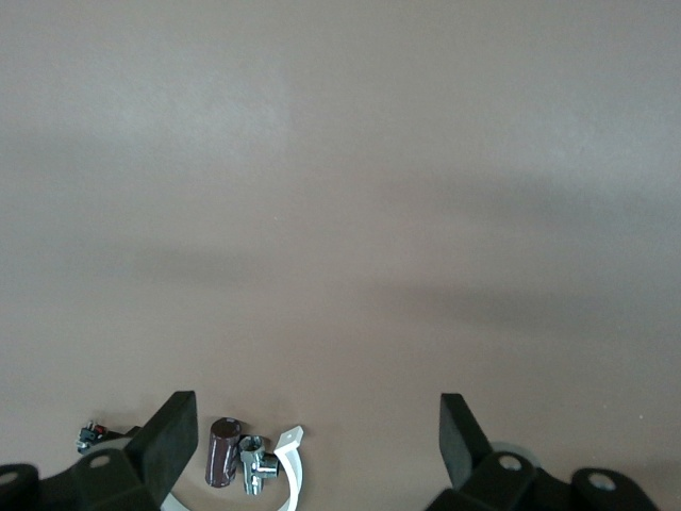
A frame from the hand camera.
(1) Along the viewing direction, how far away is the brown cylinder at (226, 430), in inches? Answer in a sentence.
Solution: The brown cylinder at (226, 430) sits 15.8 inches from the camera.
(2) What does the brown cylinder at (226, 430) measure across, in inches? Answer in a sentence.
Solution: Side to side, the width of the brown cylinder at (226, 430) is about 1.1 inches.
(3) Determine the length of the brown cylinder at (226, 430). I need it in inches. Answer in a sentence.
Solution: From one end to the other, the brown cylinder at (226, 430) is roughly 2.6 inches.
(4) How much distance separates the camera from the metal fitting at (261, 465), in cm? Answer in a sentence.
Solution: From the lens, the metal fitting at (261, 465) is about 40.8 centimetres away.
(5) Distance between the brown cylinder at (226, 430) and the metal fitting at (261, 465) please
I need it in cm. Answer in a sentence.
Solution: Taking depth into account, the brown cylinder at (226, 430) and the metal fitting at (261, 465) are 5.0 centimetres apart.
